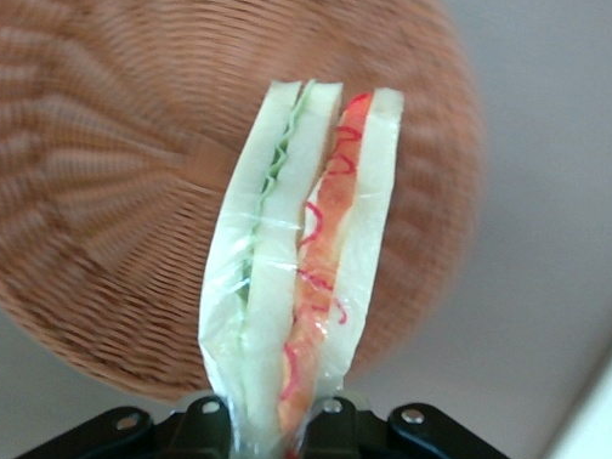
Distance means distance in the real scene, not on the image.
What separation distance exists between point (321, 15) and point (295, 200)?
0.172m

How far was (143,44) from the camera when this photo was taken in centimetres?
26.8

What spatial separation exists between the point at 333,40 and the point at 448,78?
7.4 cm

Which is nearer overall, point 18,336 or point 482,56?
point 482,56

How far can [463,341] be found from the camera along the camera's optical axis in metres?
0.335

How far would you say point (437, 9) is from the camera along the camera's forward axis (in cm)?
21.4

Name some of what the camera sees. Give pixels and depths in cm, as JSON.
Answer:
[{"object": "basket", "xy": [83, 163], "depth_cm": 29.4}, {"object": "sandwich", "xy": [301, 285], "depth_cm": 12.1}]

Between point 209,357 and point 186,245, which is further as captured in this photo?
point 186,245

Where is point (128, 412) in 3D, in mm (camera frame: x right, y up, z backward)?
(-43, -44, -116)

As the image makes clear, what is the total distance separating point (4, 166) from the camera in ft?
0.915

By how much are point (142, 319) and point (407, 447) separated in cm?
24.9

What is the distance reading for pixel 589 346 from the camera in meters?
0.331

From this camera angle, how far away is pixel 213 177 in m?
0.293

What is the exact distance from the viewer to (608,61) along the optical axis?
26.7 centimetres

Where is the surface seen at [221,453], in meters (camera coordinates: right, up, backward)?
(-0.018, -0.047, -0.101)

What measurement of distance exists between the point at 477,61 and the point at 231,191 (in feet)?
0.674

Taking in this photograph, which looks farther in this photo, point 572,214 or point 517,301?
point 517,301

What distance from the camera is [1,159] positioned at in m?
0.277
